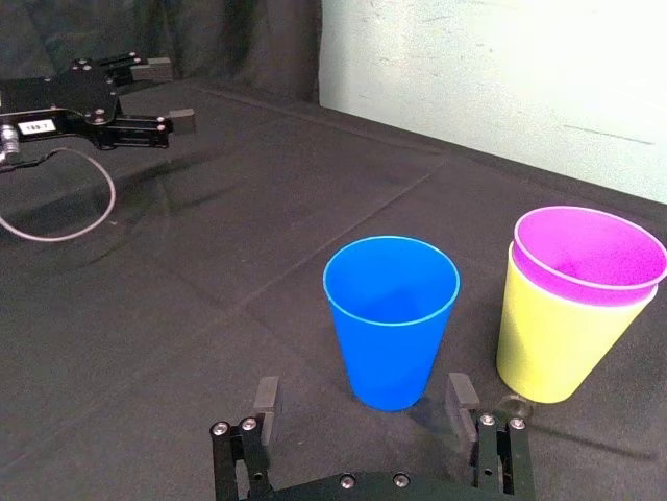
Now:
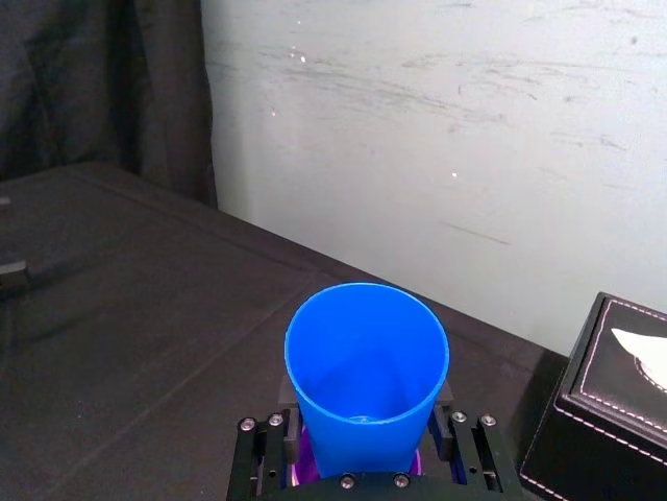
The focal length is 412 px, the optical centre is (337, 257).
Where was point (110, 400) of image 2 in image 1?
[268, 250]
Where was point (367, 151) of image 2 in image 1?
[485, 50]
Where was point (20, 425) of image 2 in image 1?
[193, 264]
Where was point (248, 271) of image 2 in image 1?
[377, 155]
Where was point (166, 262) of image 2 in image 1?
[293, 149]
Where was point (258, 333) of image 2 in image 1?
[399, 203]
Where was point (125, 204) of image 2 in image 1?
[243, 106]
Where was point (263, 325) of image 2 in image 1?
[402, 196]
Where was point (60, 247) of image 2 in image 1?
[192, 139]
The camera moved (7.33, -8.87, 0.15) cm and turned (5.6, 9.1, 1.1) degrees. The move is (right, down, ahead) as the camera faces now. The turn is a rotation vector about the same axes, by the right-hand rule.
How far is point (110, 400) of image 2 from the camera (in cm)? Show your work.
Match in image 1: (268, 250)
Lens distortion: small
Without the rotation = (268, 250) rotated by (-5.6, -9.1, -1.1) degrees = (198, 293)
Shift in y = 293 − 400 = -107 px
Pixels from centre = 293 − 257 = 36 px
Depth = (focal length × move down − pixels from centre × move ahead) ÷ shift = (412 × (-8.87) − 36 × 0.15) ÷ (-107) = (-3654.44 − 5.4) ÷ (-107) = -3659.84 ÷ (-107) = 34.2 cm
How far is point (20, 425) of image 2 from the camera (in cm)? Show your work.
Match in image 1: (193, 264)
Lens distortion: small
Without the rotation = (193, 264) rotated by (-5.6, -9.1, -1.1) degrees = (114, 310)
Shift in y = 310 − 425 = -115 px
Pixels from centre = 310 − 257 = 53 px
Depth = (focal length × move down − pixels from centre × move ahead) ÷ shift = (412 × (-8.87) − 53 × 0.15) ÷ (-115) = (-3654.44 − 7.95) ÷ (-115) = -3662.39 ÷ (-115) = 31.8 cm
